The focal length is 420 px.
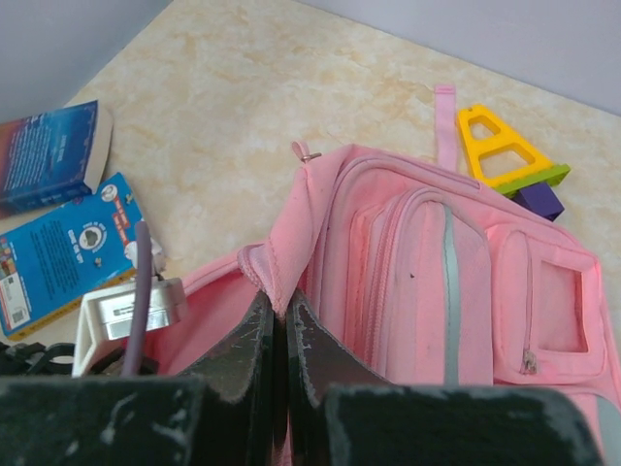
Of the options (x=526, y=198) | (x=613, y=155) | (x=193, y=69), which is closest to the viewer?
(x=526, y=198)

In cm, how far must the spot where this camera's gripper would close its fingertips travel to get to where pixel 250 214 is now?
37.7

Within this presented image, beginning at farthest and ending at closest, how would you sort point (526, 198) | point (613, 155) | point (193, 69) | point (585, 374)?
point (193, 69) → point (613, 155) → point (526, 198) → point (585, 374)

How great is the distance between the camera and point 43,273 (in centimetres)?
48.3

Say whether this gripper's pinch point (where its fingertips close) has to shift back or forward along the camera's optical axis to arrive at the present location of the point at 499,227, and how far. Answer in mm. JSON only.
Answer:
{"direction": "forward", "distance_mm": 247}

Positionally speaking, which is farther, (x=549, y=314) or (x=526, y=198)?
(x=526, y=198)

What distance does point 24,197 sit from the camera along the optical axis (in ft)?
1.687

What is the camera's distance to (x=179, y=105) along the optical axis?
0.603m

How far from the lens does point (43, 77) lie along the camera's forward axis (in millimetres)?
639

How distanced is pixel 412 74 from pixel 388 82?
3.6 cm

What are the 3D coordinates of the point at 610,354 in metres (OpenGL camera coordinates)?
(0.282, -0.115, -0.400)

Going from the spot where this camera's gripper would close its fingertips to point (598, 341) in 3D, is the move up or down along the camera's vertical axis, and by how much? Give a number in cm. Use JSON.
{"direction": "down", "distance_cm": 8.0}

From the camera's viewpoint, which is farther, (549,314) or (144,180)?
(144,180)

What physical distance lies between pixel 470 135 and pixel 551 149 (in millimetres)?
100

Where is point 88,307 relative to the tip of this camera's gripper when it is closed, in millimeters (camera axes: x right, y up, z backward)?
(-113, -19, -77)

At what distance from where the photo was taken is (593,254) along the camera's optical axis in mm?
431

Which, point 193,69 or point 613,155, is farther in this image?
point 193,69

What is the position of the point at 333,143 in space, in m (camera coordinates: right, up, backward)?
(0.029, 0.117, -0.551)

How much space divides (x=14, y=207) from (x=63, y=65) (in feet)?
0.893

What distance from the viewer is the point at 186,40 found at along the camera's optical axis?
25.91 inches

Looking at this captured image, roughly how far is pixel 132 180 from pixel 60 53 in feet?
0.907

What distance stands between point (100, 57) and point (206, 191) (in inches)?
14.08

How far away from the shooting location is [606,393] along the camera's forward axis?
38.9 cm

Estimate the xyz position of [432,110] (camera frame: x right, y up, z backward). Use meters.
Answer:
(0.160, 0.162, -0.559)

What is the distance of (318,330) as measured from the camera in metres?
0.101

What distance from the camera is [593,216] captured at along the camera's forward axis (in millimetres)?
479
